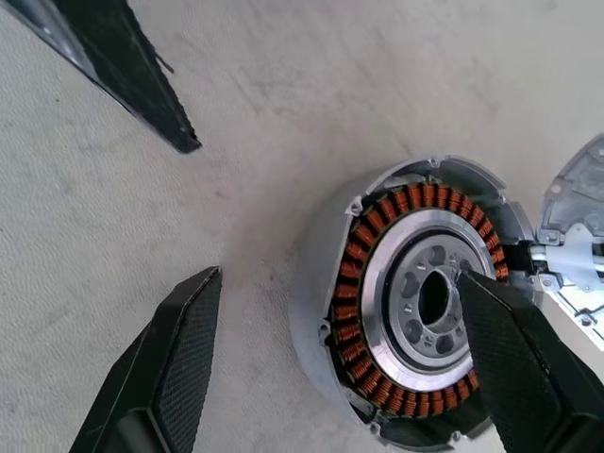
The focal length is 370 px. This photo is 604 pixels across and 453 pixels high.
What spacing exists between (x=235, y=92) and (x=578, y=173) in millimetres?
120

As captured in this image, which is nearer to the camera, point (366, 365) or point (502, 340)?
point (502, 340)

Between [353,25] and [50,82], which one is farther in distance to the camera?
[353,25]

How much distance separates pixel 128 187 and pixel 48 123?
0.03 metres

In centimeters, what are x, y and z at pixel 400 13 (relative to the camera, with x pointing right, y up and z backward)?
(4.3, 8.8, -15.6)

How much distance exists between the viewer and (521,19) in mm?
191

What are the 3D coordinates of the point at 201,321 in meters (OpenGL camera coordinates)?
(-0.022, -0.023, -0.084)

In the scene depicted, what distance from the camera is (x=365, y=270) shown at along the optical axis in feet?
0.37

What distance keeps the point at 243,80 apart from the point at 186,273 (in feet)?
0.21

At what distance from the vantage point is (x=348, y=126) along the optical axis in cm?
13.8

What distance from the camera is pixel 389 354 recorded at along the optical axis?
111mm

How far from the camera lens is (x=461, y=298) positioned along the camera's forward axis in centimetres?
9.7

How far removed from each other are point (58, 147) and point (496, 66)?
187mm

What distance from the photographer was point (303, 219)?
0.12 metres

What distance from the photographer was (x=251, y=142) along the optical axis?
12.0 cm

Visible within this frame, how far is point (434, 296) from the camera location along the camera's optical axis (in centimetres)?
12.3

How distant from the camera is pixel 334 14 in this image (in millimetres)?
141

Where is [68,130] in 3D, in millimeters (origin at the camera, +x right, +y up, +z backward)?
(-62, 24, -99)

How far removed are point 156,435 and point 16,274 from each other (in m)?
0.06

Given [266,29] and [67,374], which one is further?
[266,29]
